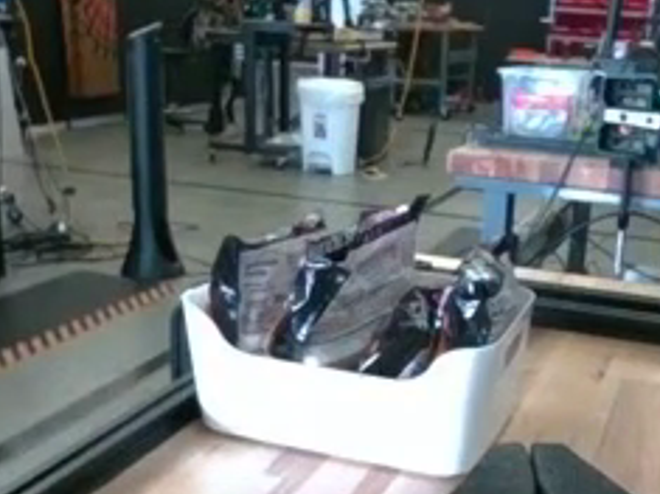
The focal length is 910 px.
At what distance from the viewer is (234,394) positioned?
548 mm

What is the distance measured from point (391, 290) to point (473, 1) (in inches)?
185.76

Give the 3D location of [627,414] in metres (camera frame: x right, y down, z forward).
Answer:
(0.204, 0.114, 0.595)

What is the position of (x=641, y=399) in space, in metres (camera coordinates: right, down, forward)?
(0.222, 0.108, 0.617)

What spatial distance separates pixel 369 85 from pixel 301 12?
21.81 inches

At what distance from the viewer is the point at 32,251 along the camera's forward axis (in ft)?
13.932

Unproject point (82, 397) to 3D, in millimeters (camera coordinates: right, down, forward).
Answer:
(-712, 446, 2758)

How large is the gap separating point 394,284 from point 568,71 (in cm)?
147.6

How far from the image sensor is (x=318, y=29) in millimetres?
5295

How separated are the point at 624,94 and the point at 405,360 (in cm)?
25.1

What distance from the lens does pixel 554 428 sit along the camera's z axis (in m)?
0.575

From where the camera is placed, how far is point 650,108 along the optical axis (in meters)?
0.611

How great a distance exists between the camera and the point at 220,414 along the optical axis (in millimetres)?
557

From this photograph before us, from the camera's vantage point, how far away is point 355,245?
0.562 metres

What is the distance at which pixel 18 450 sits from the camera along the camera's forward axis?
242.9 cm

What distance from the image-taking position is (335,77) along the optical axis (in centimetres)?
541.3

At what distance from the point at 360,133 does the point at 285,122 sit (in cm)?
49.5

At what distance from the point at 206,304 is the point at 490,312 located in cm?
17.1
